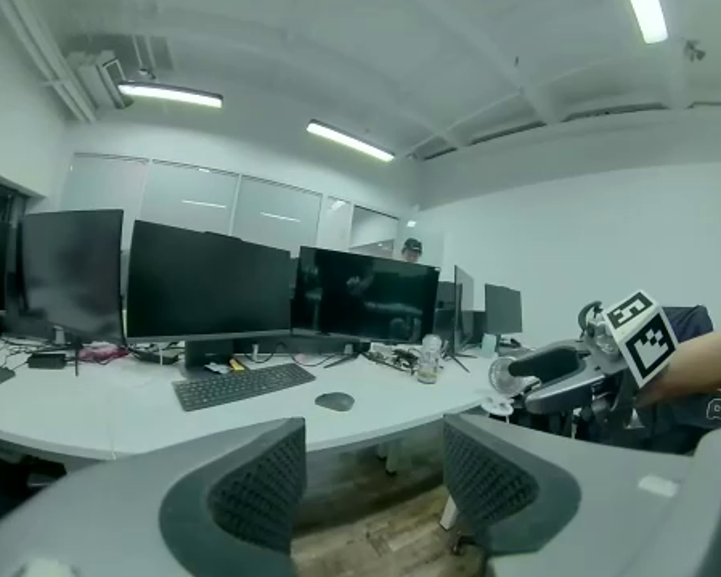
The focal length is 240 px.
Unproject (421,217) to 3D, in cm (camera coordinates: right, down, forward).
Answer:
(107.7, -127.2, 414.9)

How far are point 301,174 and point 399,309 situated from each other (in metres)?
3.088

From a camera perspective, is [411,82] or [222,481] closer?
[222,481]

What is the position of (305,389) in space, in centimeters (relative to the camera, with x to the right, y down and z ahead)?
(-17.2, 31.1, 70.6)

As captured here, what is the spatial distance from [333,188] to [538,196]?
2.869 meters

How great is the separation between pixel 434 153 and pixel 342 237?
7.884 ft

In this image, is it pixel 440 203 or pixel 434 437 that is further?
pixel 440 203

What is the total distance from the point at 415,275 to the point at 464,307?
33.8 cm

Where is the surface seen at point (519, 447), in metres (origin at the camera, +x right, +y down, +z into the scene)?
(0.054, 0.055, 0.063)

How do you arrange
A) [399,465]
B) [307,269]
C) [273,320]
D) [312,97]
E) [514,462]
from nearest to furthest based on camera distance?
[514,462], [273,320], [307,269], [399,465], [312,97]

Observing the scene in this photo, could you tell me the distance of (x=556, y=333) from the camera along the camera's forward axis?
2117 millimetres

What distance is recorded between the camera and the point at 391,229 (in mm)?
4172

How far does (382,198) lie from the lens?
4.017m

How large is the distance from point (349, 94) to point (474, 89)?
1.640 metres

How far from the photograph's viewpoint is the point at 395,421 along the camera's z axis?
56.6cm

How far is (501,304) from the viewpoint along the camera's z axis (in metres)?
1.470

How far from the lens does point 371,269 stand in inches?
39.45

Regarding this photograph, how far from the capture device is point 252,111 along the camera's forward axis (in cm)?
290.4

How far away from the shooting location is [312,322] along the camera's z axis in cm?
96.4

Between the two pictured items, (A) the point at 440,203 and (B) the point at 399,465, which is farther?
(A) the point at 440,203

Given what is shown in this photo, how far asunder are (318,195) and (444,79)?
230.7cm

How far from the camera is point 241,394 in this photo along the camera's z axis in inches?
22.98

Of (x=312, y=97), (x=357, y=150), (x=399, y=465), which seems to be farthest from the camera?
(x=357, y=150)
